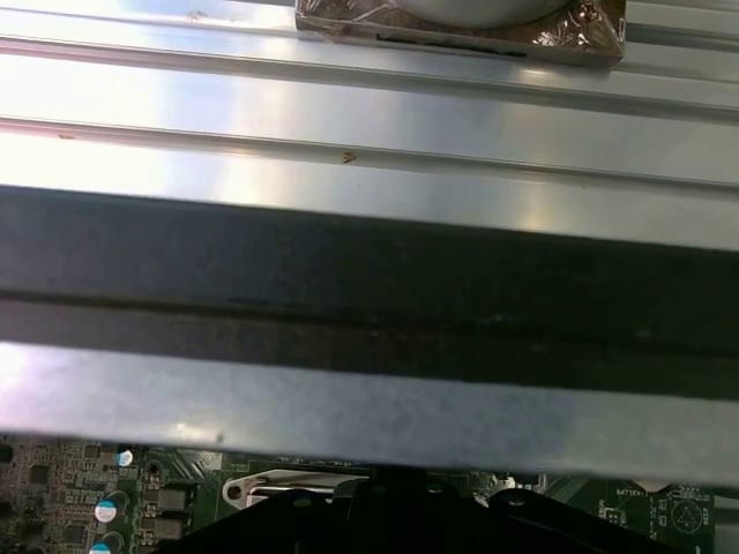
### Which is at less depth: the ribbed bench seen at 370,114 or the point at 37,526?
The point at 37,526 is nearer the lens.

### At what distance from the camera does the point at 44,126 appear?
It's about 21.3 cm away.

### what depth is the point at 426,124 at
That's 22.1 cm.

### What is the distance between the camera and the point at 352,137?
Maybe 22.0 cm.

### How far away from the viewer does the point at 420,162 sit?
Approximately 22.1 cm.

